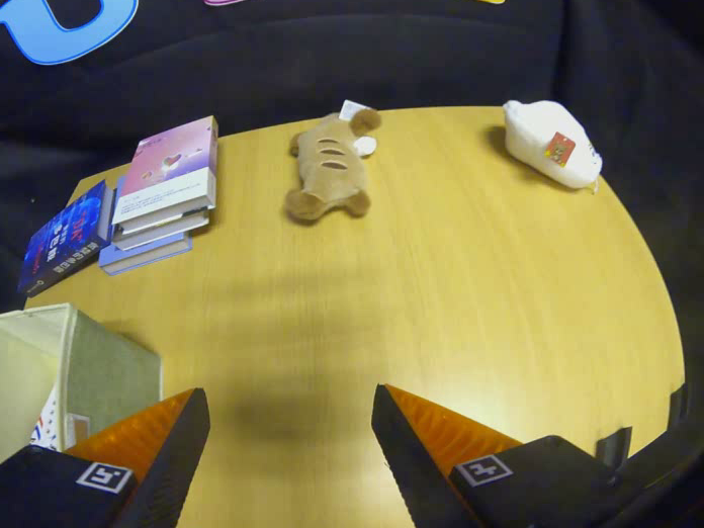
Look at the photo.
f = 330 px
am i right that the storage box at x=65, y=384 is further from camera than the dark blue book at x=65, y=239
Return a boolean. false
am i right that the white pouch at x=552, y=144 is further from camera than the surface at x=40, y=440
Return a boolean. true
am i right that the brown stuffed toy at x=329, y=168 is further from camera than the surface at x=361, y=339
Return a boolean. true
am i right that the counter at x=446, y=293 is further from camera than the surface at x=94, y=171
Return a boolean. false
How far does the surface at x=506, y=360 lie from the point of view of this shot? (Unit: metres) about 0.330m
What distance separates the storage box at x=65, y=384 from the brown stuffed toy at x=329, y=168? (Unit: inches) about 17.2in
